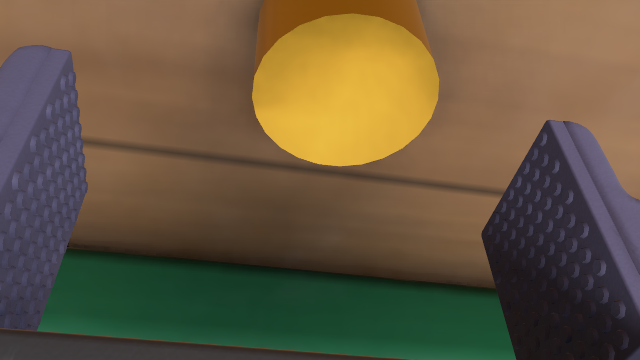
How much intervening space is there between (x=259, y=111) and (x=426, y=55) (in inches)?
1.62

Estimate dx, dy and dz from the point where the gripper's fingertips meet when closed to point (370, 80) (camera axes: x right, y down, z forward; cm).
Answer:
(1.4, -1.7, 0.7)

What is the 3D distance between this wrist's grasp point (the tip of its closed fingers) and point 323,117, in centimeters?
1.7

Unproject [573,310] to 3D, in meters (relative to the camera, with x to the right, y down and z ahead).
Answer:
(0.046, 0.024, 0.108)

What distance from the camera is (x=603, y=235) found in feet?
0.34

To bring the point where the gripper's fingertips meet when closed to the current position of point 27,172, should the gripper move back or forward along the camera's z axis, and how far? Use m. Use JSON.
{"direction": "back", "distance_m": 0.038}

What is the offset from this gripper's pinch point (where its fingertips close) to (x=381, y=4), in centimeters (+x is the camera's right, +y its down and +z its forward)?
(1.6, -3.3, 0.0)

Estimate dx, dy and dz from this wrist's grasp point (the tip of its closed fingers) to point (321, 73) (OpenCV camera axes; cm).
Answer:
(0.3, -1.9, 0.5)

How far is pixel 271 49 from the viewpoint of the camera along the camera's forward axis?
0.13 meters

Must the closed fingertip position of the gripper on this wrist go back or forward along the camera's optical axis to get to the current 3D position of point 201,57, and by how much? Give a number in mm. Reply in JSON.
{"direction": "forward", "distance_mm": 36}

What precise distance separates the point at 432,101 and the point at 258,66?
0.138 feet

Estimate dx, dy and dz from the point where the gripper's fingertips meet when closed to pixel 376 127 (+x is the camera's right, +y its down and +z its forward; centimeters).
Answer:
(1.7, -0.8, 1.6)

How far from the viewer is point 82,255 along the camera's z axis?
213mm

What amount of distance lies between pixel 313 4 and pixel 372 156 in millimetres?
43

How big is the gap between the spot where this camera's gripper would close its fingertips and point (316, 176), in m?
0.07

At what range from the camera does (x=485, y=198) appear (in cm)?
21.1

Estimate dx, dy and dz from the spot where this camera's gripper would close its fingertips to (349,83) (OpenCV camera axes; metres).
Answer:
(0.010, -0.017, 0.007)

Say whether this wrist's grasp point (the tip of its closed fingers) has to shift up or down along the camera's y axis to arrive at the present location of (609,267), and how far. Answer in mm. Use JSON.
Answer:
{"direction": "down", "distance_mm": 20}

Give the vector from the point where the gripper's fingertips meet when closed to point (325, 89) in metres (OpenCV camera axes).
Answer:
(0.004, -0.016, 0.008)

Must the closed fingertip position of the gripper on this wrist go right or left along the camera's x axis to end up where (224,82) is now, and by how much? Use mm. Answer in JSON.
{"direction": "left", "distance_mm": 25}
